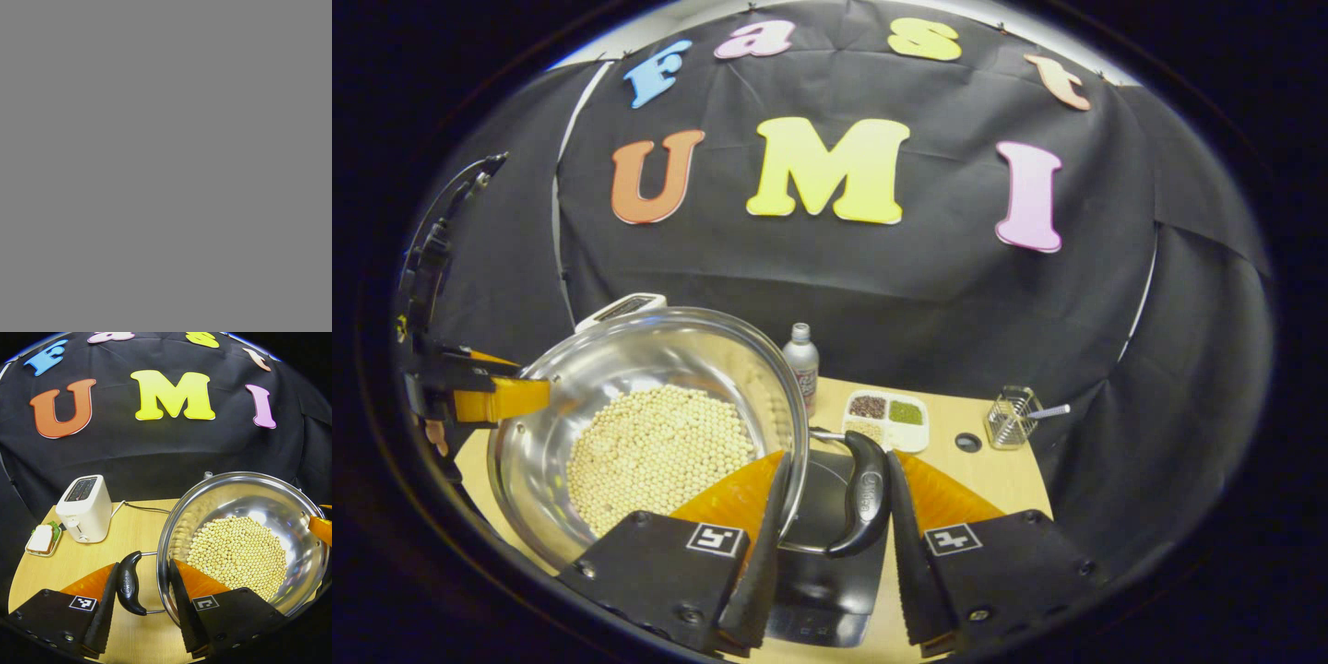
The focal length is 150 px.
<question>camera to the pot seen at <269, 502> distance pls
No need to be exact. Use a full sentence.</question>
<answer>Seen from the camera, the pot seen at <269, 502> lies at a depth of 0.20 metres.</answer>
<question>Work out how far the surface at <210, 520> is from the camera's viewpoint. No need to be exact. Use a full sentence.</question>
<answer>Measured from the camera, the surface at <210, 520> is 0.21 metres away.</answer>
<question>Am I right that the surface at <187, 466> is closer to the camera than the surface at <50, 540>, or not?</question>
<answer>No</answer>
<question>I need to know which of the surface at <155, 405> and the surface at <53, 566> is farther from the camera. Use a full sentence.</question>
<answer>When the surface at <155, 405> and the surface at <53, 566> are compared by camera distance, the farther is the surface at <155, 405>.</answer>
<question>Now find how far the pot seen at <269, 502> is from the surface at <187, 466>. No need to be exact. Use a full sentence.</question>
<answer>The actual distance between the surface at <187, 466> and the pot seen at <269, 502> is close to 0.48 metres.</answer>
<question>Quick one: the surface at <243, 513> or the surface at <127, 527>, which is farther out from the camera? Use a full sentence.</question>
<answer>Between the surface at <243, 513> and the surface at <127, 527>, the one that lies farther from the camera is the surface at <127, 527>.</answer>
